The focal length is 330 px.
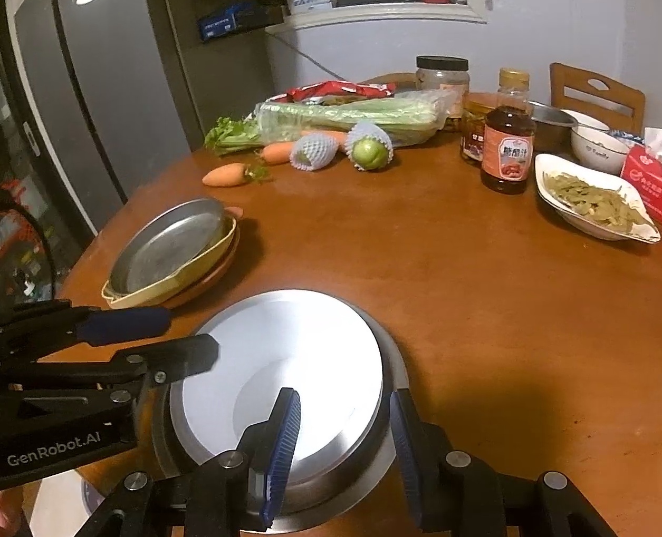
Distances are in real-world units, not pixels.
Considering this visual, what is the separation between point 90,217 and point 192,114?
0.956 meters

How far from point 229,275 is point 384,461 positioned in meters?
0.233

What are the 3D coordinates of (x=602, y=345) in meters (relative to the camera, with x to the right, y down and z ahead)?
(0.211, 0.052, 0.183)

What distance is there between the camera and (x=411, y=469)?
0.242ft

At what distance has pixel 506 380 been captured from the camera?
0.184m

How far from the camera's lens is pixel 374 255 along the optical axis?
295 millimetres

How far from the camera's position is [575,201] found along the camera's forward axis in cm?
29.8

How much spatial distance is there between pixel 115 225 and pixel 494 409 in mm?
577

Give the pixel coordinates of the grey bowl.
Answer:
(390, 459)

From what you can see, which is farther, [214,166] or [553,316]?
[214,166]

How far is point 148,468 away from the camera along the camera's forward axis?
0.559 ft

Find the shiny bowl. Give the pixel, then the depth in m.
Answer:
(289,363), 0.175 m

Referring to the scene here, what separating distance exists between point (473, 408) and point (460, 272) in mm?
123

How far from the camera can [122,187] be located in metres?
1.136

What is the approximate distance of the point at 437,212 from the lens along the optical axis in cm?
33.2

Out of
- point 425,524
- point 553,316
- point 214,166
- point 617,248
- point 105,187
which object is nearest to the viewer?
point 425,524

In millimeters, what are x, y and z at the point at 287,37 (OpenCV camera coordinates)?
(-204, -1043, 1180)

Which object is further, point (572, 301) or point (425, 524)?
point (572, 301)

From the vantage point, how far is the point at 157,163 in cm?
99.7
